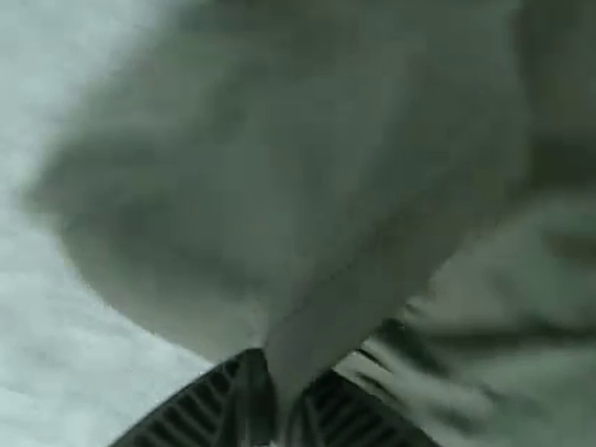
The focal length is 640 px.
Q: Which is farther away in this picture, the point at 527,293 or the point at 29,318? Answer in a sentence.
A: Depth comparison of the point at 527,293 and the point at 29,318: the farther is the point at 29,318.
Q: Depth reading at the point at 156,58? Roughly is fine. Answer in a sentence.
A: The point at 156,58 has a depth from the camera of 9 inches.
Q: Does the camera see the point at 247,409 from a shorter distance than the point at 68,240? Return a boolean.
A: true
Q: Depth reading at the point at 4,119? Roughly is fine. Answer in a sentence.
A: In this image, the depth of the point at 4,119 is roughly 10 inches.
